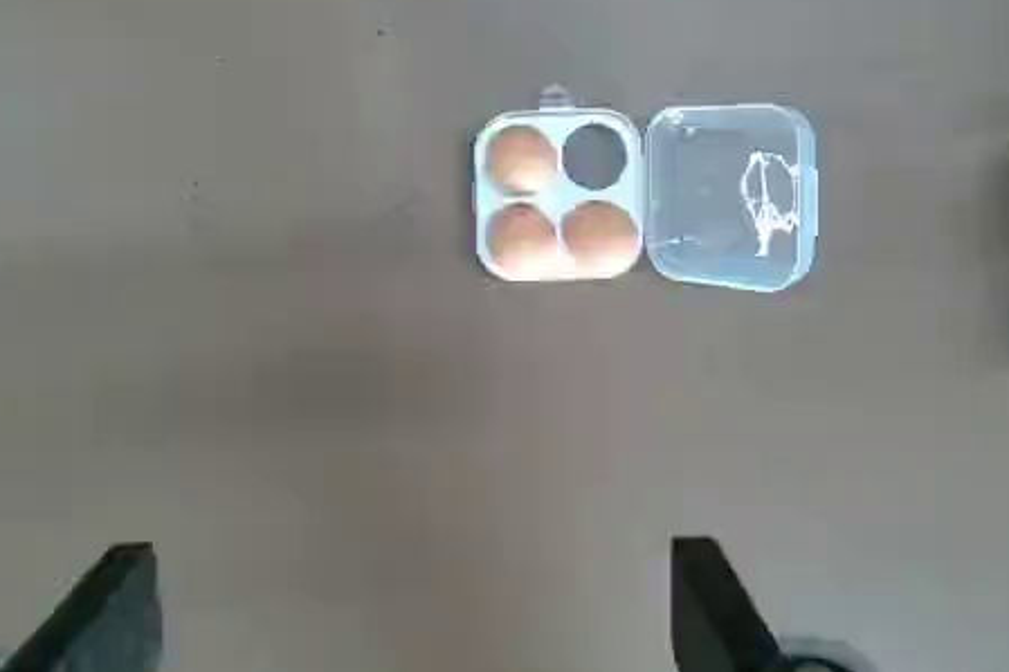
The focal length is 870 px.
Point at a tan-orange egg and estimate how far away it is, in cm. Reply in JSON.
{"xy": [524, 248], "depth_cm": 51.8}
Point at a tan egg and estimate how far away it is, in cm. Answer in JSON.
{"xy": [520, 151], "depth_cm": 52.7}
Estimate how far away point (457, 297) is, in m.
0.577
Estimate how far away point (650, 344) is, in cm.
57.7
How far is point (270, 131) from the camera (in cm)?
56.8
